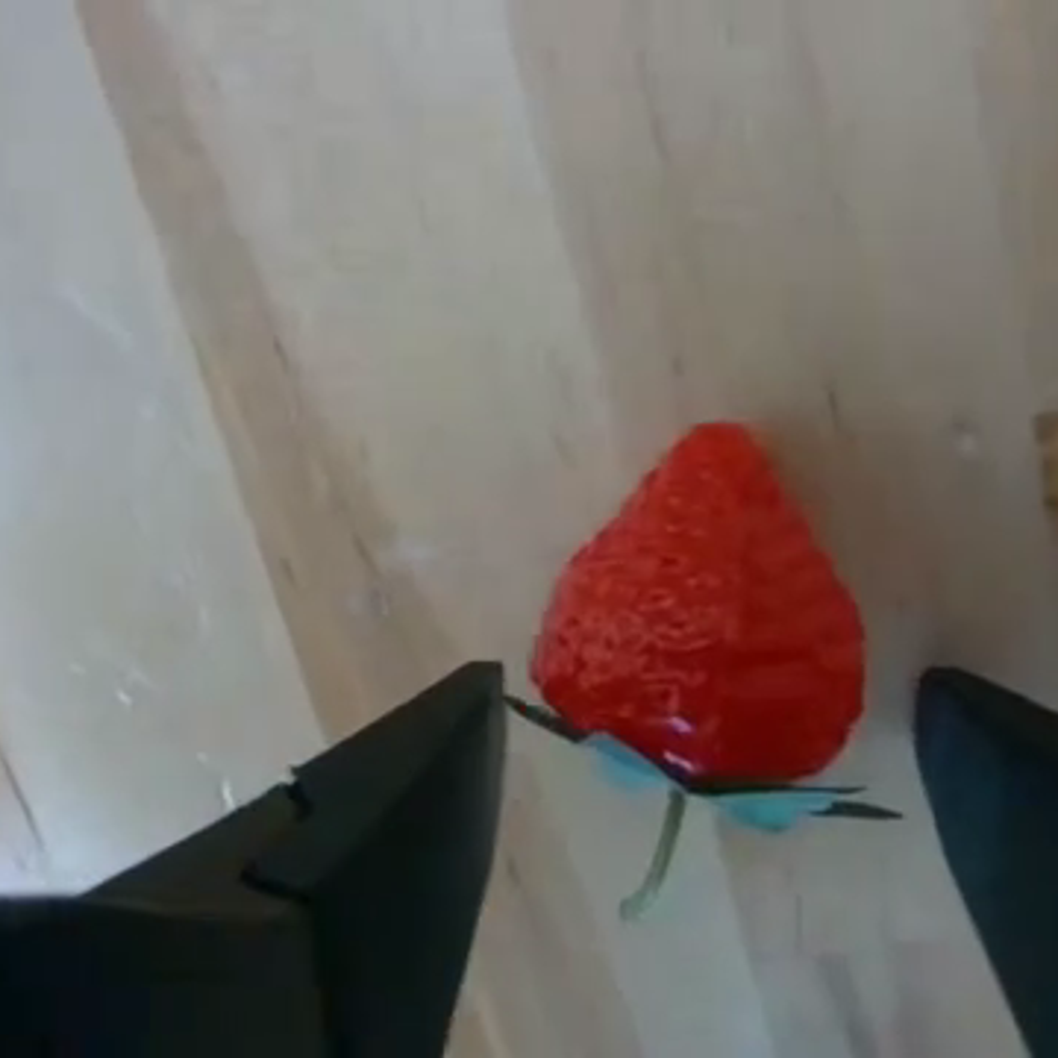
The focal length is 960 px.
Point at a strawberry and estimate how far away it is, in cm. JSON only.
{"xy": [695, 665], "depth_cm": 9.1}
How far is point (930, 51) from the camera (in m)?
0.096
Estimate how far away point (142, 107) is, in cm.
10.7
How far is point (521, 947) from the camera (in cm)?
13.2
